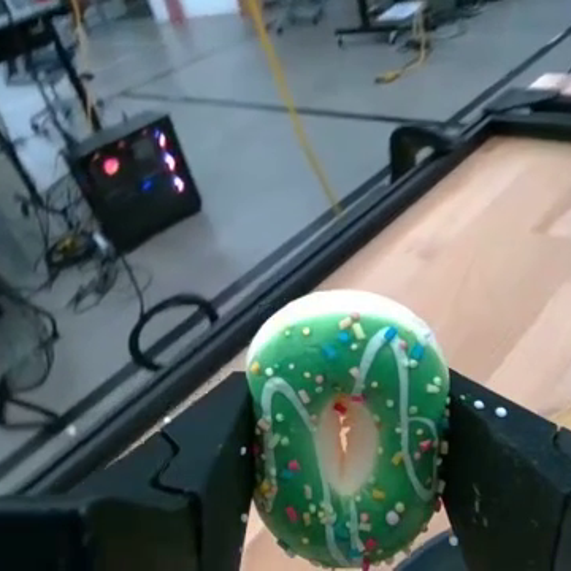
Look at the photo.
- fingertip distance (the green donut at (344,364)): 2.5 centimeters.
